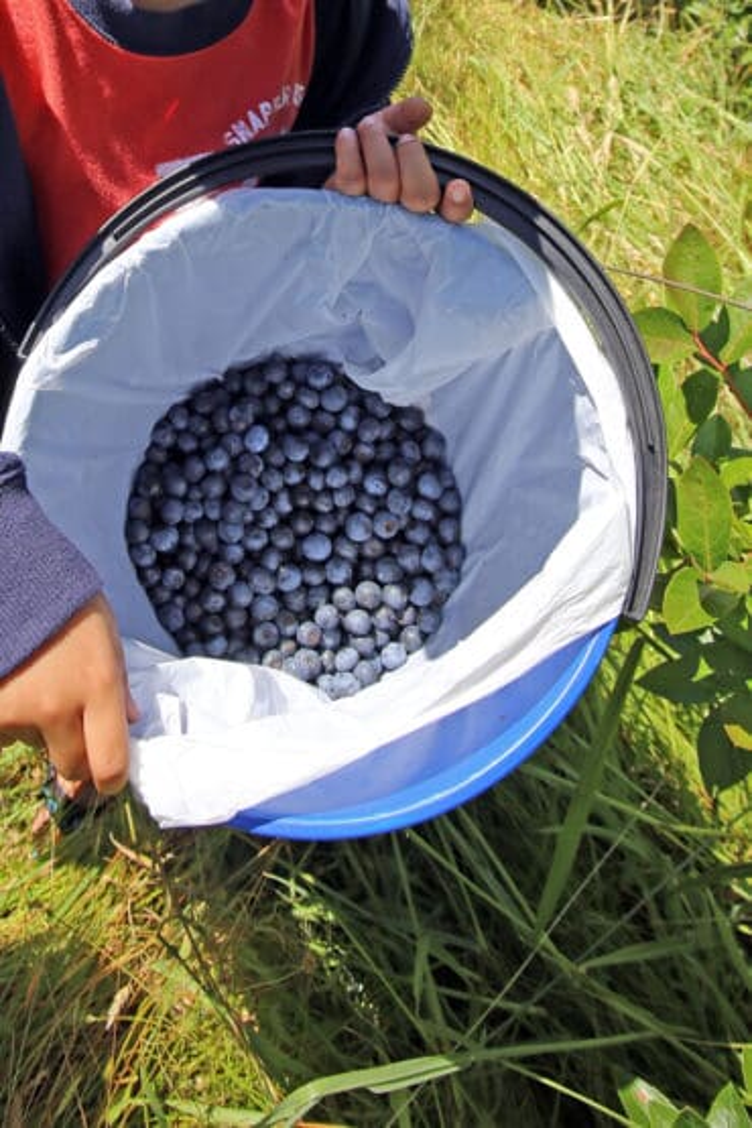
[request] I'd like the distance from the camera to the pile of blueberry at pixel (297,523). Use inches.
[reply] 37.0 inches.
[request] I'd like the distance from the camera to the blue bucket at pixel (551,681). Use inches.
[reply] 30.4 inches.
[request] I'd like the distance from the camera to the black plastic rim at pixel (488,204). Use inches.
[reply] 29.8 inches.
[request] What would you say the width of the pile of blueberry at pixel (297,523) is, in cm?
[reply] 18.3 centimeters.
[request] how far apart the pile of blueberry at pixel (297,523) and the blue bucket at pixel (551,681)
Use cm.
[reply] 22.1 centimeters.
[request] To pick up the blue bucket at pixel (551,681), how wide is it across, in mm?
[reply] 291 millimeters.
